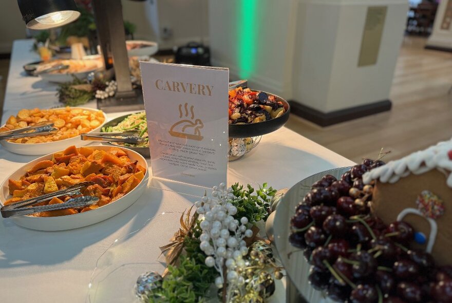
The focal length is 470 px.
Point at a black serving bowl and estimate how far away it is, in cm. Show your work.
Pixel: (261, 125)
Opposite edges: (229, 137), (289, 110)
Size in the image = √((289 − 229)² + (137 − 110)²) = 66 px
True size ≈ 13.9 cm
Depth = focal length × true size ÷ size in the image = 470 × 13.9 ÷ 66 = 99.0 cm
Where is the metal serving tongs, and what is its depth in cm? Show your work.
Pixel: (114, 137)
Opposite edges: (80, 135), (145, 139)
Size in the image = √((145 − 80)² + (139 − 135)²) = 65 px
True size ≈ 15.3 cm
Depth = focal length × true size ÷ size in the image = 470 × 15.3 ÷ 65 = 110.6 cm
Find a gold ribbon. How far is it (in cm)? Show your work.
Pixel: (179, 239)
Opposite edges: (162, 275), (194, 205)
Size in the image = √((194 − 162)² + (275 − 205)²) = 77 px
True size ≈ 12.6 cm
Depth = focal length × true size ÷ size in the image = 470 × 12.6 ÷ 77 = 76.9 cm
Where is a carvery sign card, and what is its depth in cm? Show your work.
Pixel: (187, 121)
Opposite edges: (176, 64), (199, 185)
Size in the image = √((199 − 176)² + (185 − 64)²) = 123 px
True size ≈ 24.1 cm
Depth = focal length × true size ÷ size in the image = 470 × 24.1 ÷ 123 = 92.1 cm
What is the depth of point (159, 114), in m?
0.93
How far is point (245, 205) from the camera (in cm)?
81.0
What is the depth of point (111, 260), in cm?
75.5
